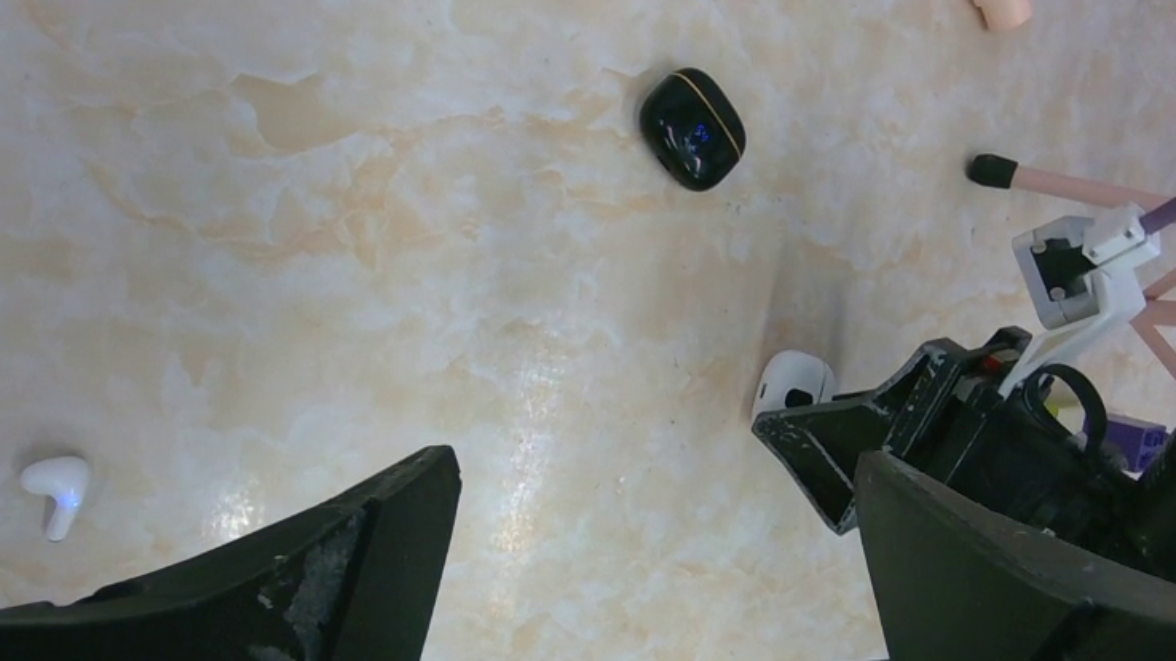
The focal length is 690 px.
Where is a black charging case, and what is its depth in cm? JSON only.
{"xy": [691, 128], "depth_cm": 32.0}
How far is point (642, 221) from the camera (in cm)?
34.1
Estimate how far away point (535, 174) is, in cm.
31.1
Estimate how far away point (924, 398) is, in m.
0.287
